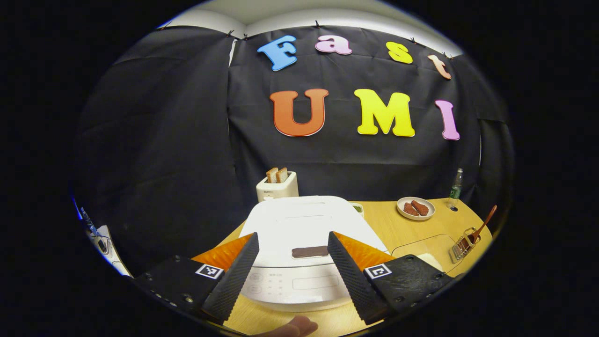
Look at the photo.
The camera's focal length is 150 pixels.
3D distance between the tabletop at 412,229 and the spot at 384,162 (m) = 0.430
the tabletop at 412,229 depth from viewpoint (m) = 0.394
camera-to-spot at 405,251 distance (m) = 0.300
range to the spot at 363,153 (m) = 0.723
